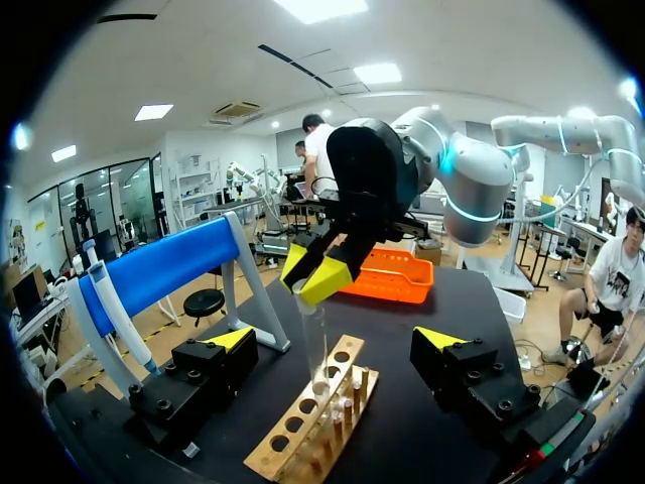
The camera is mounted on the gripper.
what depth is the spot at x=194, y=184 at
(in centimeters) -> About 387.1 cm.
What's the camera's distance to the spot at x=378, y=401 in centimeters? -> About 27.3 cm.
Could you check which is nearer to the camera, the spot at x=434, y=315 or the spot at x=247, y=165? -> The spot at x=434, y=315.
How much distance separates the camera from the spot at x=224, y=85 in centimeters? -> About 204.2 cm.
